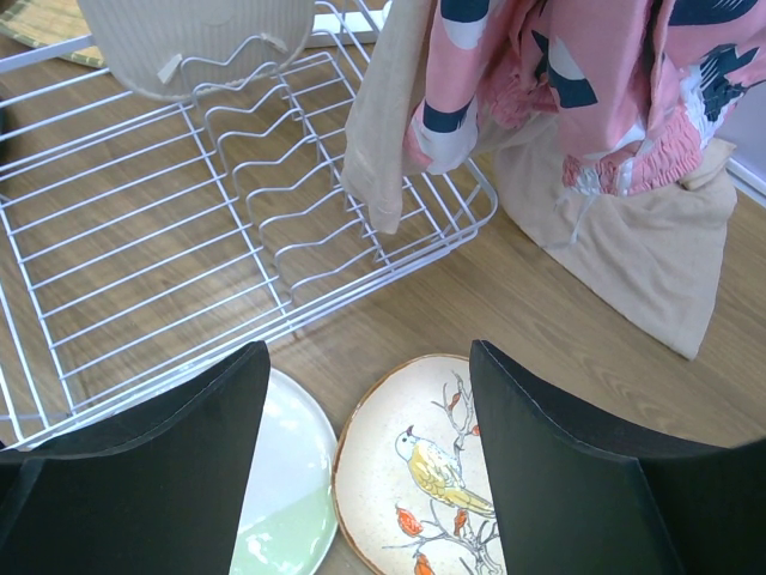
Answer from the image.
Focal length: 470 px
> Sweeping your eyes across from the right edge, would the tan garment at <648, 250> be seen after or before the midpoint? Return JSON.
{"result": "before"}
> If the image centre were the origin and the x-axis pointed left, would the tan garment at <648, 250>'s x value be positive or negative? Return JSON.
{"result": "negative"}
